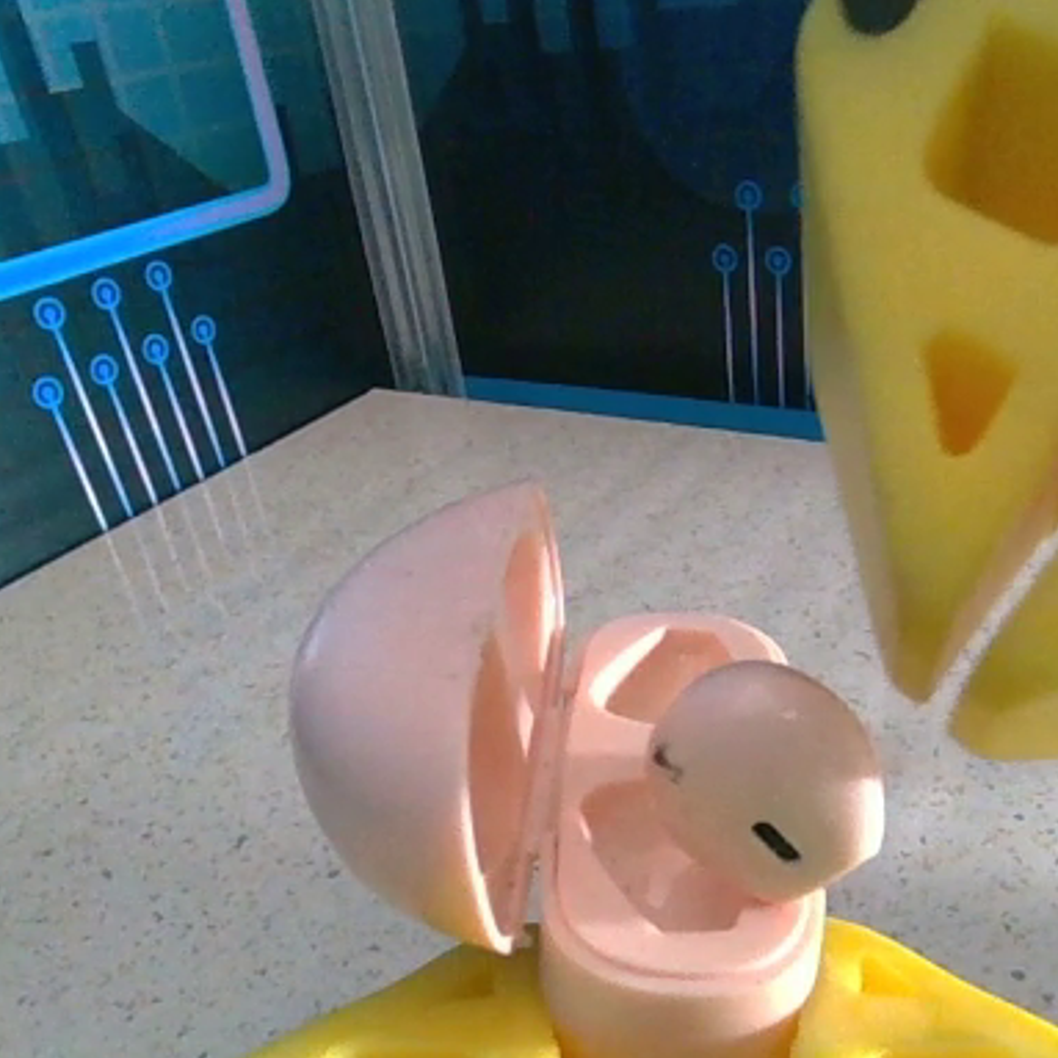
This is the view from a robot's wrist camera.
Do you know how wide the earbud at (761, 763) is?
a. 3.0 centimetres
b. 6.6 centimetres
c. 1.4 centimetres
c
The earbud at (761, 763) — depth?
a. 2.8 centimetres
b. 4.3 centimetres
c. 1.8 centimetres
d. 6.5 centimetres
d
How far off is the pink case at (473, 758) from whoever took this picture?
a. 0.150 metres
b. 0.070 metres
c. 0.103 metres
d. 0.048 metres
b
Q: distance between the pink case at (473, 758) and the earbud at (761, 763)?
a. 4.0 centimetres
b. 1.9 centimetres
b
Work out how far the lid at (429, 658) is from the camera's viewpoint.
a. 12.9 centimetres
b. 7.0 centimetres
b
